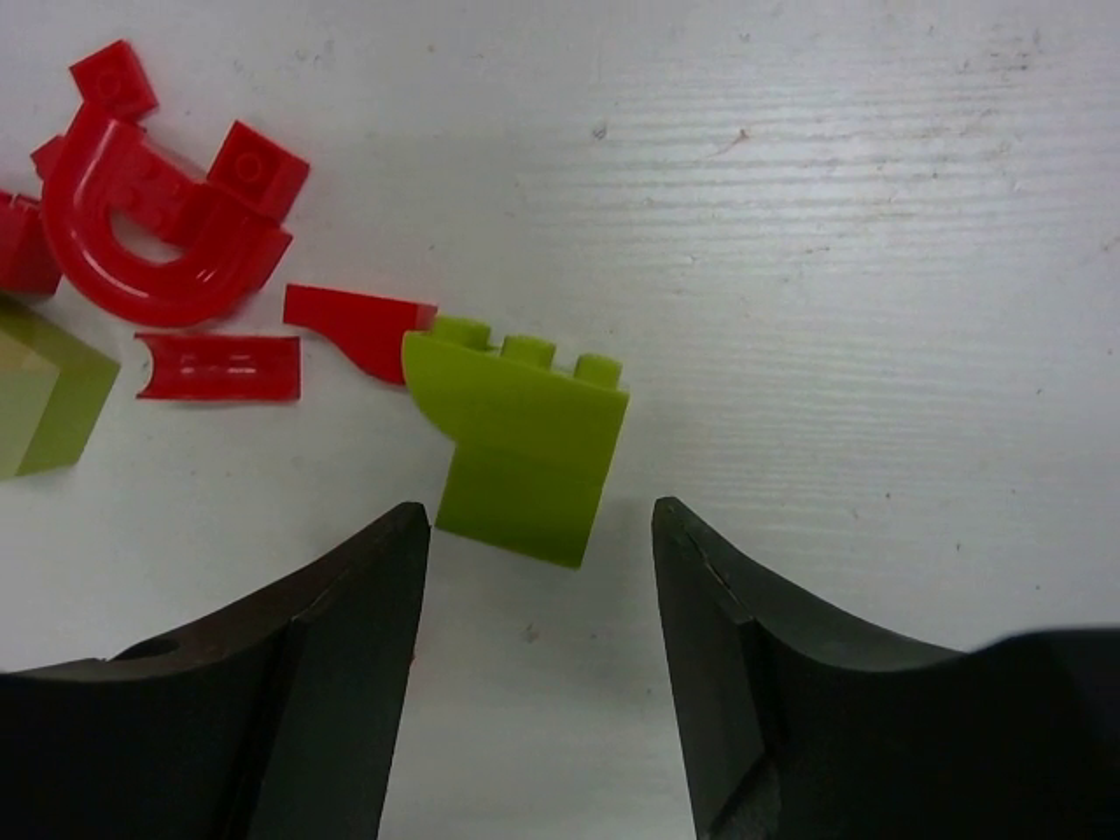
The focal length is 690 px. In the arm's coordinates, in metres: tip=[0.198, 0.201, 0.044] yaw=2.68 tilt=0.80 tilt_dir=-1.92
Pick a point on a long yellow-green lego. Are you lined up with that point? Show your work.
Long yellow-green lego: pixel (534, 429)
Spot straight below the gripper: (539, 514)
Gap right in the image ≈ 0.001 m
Gap up in the image ≈ 0.018 m
Image right, in the arm's axes = (cos(yaw), sin(yaw)) = (cos(2.68), sin(2.68)) = (-0.895, 0.445)
Image up, in the arm's axes = (-sin(yaw), cos(yaw)) = (-0.445, -0.895)
Move = gap right × image right + gap up × image up = 0.001 × (-0.895, 0.445) + 0.018 × (-0.445, -0.895) = (-0.009, -0.016) m
Goal = tip + move = (0.198, 0.201) + (-0.009, -0.016) = (0.189, 0.185) m
Distance to move = √((-0.009)² + (-0.016)²) = 0.018 m
Lined up (within 0.02 m)? 0.018 < 0.02, so yes
